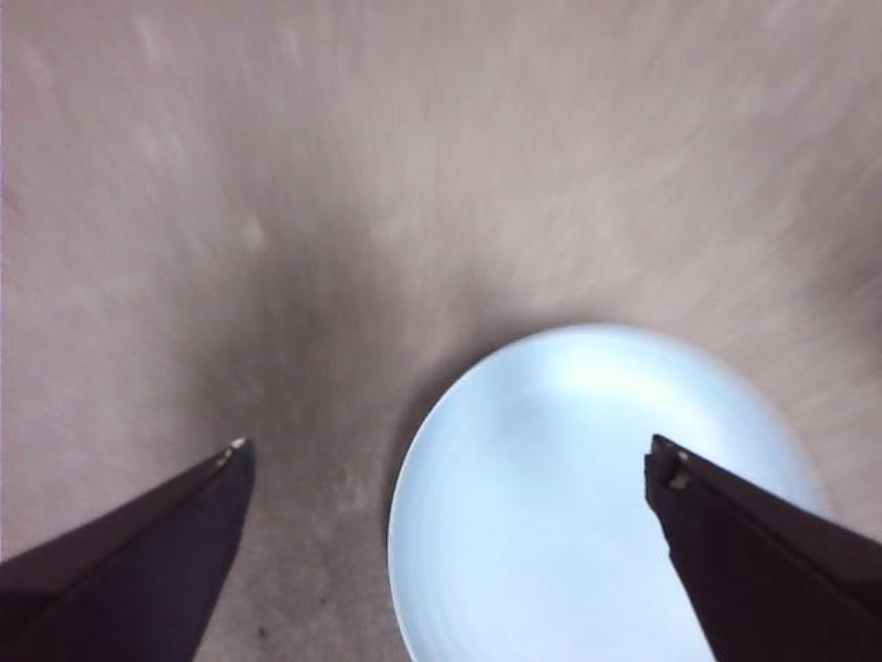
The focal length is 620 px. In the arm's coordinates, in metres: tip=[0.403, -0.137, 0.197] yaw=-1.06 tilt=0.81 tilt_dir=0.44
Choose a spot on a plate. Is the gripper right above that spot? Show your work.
Plate: pixel (528, 548)
Spot straight below the gripper: (424, 556)
Gap right in the image ≈ 0.050 m
Gap up in the image ≈ 0.004 m
Image right, in the arm's axes = (cos(yaw), sin(yaw)) = (cos(-1.06), sin(-1.06)) = (0.489, -0.872)
Image up, in the arm's axes = (-sin(yaw), cos(yaw)) = (0.872, 0.489)
Move = gap right × image right + gap up × image up = 0.050 × (0.489, -0.872) + 0.004 × (0.872, 0.489) = (0.028, -0.042) m
Target = tip + move = (0.403, -0.137) + (0.028, -0.042) = (0.431, -0.179) m
Length of the move = √(0.028² + (-0.042)²) = 0.050 m
Lined up (within 0.02 m)? 0.050 ≥ 0.02, so no
